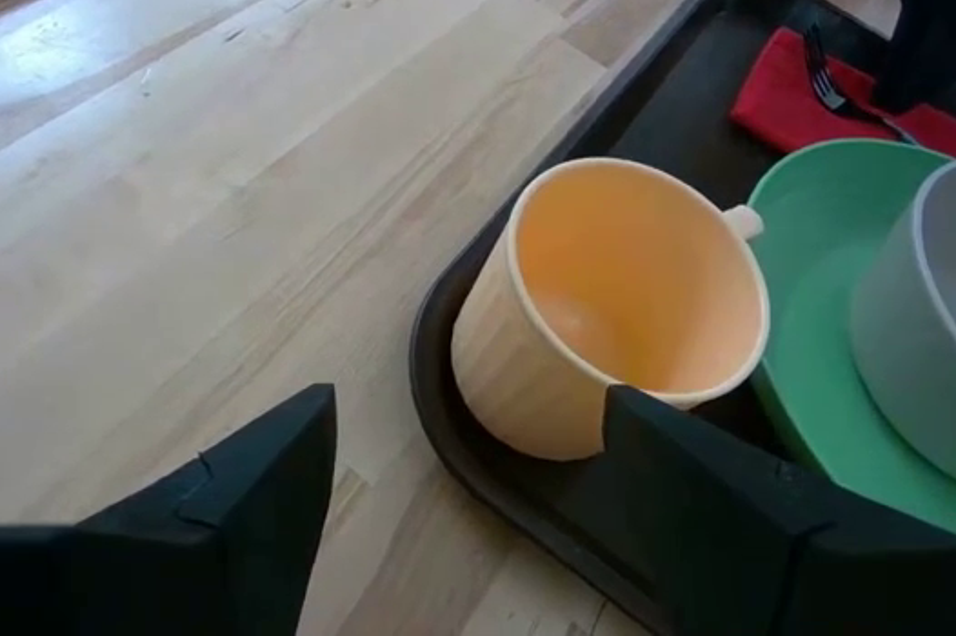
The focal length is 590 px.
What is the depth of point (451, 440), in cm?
22.4
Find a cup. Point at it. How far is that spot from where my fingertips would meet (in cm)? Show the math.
Where the fingertips would meet: pixel (480, 417), depth ≈ 11.0 cm
Cup: pixel (617, 298), depth ≈ 23.3 cm
Ahead = object depth - fingertip depth = 23.3 - 11.0 = 12.3 cm
Right of the fingertips ≈ 6.6 cm
Down from the fingertips ≈ -2.5 cm
Straight-line distance = √(ahead² + right² + down²) = √(12.3² + 6.6² + (-2.5)²) = 14.2 cm
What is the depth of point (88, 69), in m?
0.291
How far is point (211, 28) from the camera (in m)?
0.321
